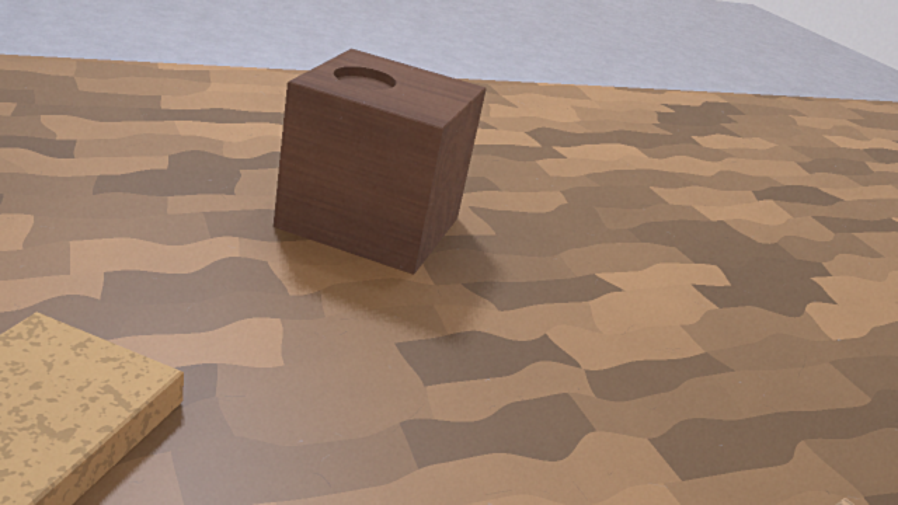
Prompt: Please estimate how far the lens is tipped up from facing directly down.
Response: 61°

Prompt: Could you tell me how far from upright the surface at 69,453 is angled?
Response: 90°

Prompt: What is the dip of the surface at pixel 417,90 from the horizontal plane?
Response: 0°

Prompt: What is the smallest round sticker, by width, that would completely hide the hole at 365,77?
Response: 2.6 cm

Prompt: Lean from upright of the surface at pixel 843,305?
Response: 90°

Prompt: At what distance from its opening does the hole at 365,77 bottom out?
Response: 0.4 cm

